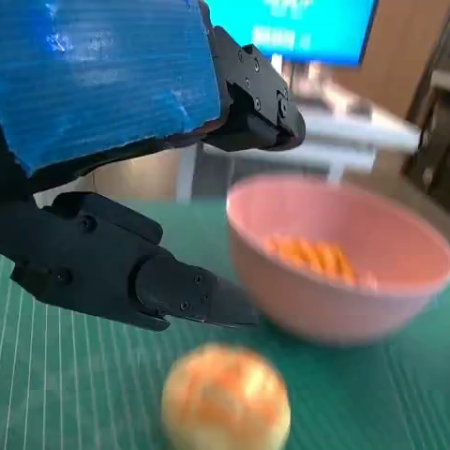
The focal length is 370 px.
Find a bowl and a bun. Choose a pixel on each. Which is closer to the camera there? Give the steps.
Bowl: at (343, 300), depth ~ 24.5 cm
Bun: at (226, 398), depth ~ 19.5 cm
Depths: 19.5 < 24.5
Answer: bun
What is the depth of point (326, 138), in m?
1.10
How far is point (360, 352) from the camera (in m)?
0.32
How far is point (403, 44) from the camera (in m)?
2.82
